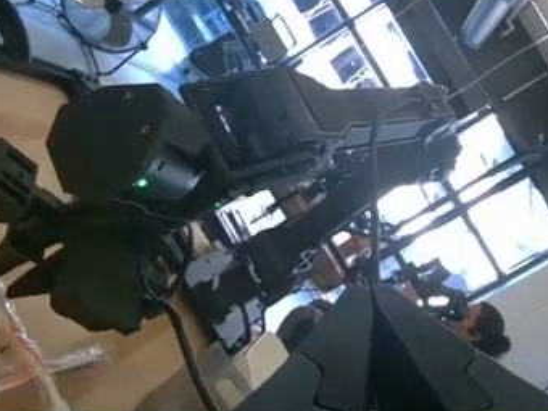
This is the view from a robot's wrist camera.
From where the picture was taken, point 103,294 is about 0.36 meters away.
Of point 63,210 and point 511,218, the lower depth value goes to point 63,210.
Point 223,398 has a depth from the camera of 0.55 meters.
Relative to the camera, point 447,73 sits at a depth of 4.50 meters.
The scene depth at point 516,107 is 4.55 meters.
Point 194,47 has a depth from the camera of 4.69 meters.
The actual distance between point 63,210 and point 194,47 is close to 4.55 meters.
